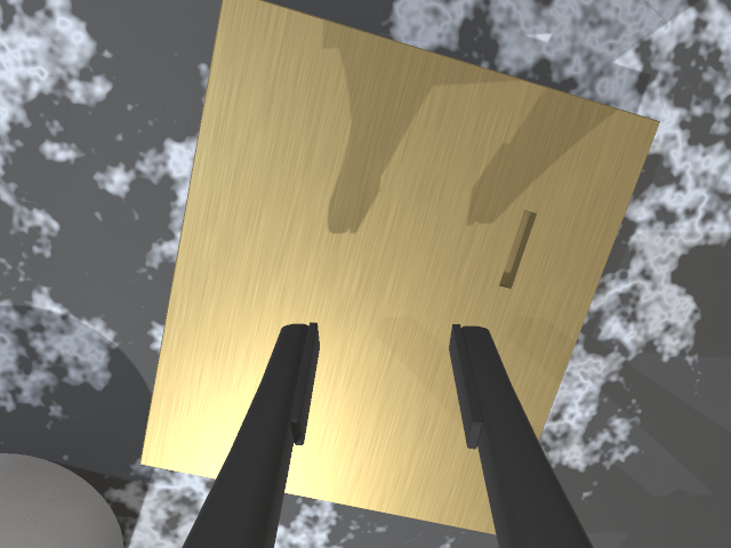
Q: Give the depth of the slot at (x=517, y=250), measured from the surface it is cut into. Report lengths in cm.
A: 0.4
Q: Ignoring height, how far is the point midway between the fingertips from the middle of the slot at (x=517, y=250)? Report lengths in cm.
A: 4.6
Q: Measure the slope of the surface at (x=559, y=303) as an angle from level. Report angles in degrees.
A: 0
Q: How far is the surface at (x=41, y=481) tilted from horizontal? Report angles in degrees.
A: 86
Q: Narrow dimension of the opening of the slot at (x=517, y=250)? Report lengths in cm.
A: 0.4
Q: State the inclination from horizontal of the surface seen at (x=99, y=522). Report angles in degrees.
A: 86
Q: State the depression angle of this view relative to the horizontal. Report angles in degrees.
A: 78
